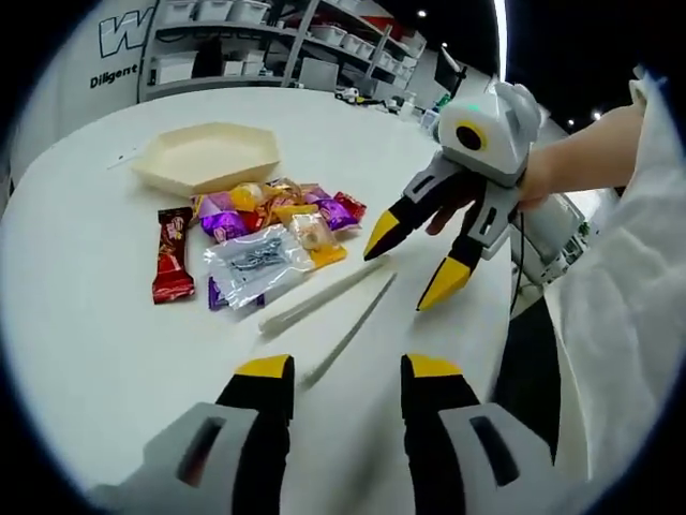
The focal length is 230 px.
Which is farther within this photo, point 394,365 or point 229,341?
point 394,365

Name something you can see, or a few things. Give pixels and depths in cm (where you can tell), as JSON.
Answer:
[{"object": "red bar", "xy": [168, 255], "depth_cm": 13.7}, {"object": "clear packet", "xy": [255, 258]}]

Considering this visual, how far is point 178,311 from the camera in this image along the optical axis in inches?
5.00

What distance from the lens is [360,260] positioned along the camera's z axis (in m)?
0.223

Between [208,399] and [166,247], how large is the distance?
0.399ft

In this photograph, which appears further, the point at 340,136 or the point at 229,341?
the point at 340,136

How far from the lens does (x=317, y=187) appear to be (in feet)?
0.872

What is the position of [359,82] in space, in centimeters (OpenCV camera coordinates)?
(19.2, -271.2, 274.3)

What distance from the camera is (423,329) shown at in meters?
0.190

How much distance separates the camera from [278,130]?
405mm

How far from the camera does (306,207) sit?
224 millimetres

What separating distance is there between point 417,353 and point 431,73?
498.8 cm

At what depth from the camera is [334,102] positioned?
878 mm

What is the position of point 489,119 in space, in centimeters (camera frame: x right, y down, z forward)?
(9.8, -9.5, 11.2)

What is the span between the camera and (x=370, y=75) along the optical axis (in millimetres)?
2589

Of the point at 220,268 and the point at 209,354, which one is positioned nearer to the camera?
the point at 209,354

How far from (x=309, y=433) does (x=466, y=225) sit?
191 millimetres

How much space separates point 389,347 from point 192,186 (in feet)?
0.742
